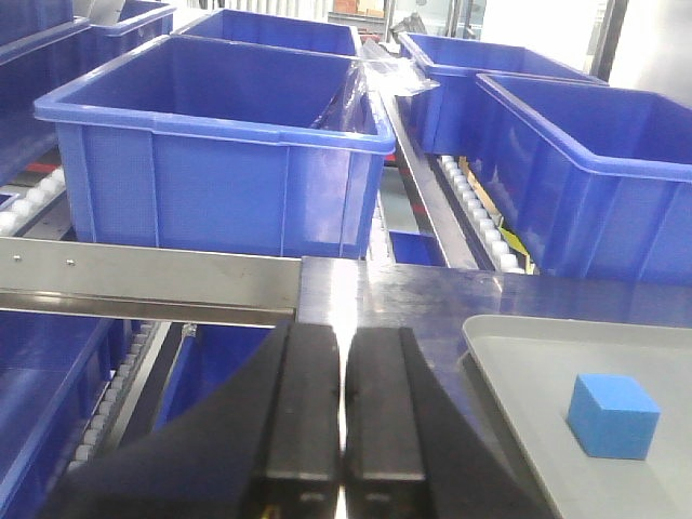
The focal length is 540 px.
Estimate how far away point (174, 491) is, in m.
0.062
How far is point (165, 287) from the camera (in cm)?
60.2
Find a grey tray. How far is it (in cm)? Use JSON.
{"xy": [530, 359], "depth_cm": 41.3}
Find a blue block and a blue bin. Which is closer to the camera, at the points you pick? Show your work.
Blue block: pixel (613, 415), depth: about 30.7 cm
Blue bin: pixel (193, 148), depth: about 53.2 cm
Depths: 30.7 < 53.2
Answer: blue block
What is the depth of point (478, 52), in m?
1.374
